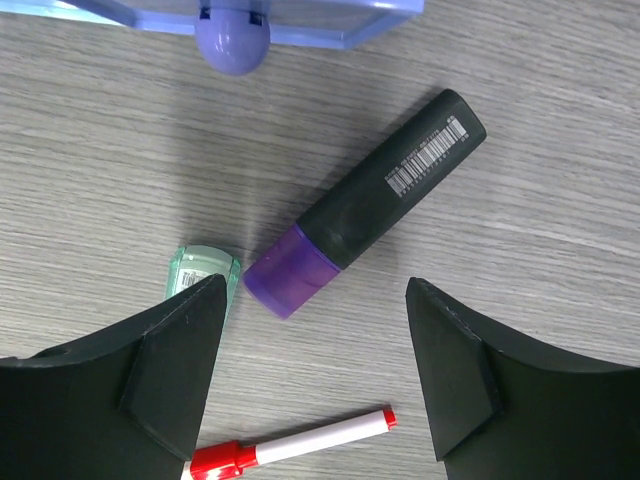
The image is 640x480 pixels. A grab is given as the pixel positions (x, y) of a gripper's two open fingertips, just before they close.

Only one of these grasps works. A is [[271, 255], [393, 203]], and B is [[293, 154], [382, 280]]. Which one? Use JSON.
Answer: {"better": "B", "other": "too_narrow"}

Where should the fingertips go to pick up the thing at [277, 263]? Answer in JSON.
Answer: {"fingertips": [[296, 173], [362, 280]]}

